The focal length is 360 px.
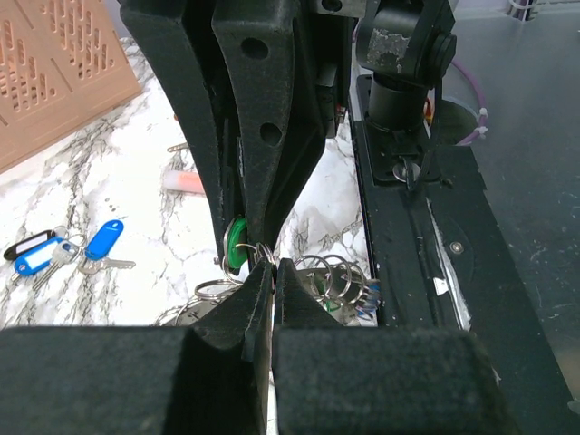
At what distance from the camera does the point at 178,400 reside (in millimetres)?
36

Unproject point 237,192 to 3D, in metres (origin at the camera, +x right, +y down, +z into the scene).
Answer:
(-0.024, -0.013, 0.156)

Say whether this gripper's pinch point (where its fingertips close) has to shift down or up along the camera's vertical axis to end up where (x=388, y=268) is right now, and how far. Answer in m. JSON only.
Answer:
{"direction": "down", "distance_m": 0.023}

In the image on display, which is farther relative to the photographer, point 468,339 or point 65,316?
point 65,316

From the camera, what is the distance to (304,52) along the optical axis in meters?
0.110

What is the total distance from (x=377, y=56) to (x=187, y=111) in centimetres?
26.2

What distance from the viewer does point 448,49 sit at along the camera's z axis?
0.314m

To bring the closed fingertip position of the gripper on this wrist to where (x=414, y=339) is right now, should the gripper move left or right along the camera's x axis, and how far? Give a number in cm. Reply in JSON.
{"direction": "right", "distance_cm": 1.8}

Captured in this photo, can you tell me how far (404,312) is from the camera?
29.4 centimetres

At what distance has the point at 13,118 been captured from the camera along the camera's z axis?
1.310 ft

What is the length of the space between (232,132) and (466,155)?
13.27 inches

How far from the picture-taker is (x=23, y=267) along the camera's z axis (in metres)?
0.331

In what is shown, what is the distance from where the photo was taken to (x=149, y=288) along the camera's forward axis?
318mm

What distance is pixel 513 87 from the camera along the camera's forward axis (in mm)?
465

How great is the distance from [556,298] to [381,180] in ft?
0.608

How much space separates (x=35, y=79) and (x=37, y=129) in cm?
5.9

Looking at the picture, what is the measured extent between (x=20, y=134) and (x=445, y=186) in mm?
486

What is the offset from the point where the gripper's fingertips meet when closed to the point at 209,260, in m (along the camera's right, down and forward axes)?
(-0.071, 0.017, 0.184)

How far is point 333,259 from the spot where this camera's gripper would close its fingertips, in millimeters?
184

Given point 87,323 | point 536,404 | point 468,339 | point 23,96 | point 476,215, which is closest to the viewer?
point 468,339

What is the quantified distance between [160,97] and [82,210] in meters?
0.205

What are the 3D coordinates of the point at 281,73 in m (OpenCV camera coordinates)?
(-0.003, -0.044, 0.105)

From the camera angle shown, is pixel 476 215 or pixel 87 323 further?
pixel 476 215

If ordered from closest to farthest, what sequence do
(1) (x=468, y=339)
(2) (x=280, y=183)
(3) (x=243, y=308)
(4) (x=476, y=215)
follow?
(1) (x=468, y=339), (3) (x=243, y=308), (2) (x=280, y=183), (4) (x=476, y=215)

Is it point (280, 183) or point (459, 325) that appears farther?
point (459, 325)

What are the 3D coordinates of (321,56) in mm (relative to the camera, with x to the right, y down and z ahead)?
(11, -63, 136)

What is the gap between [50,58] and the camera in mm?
396
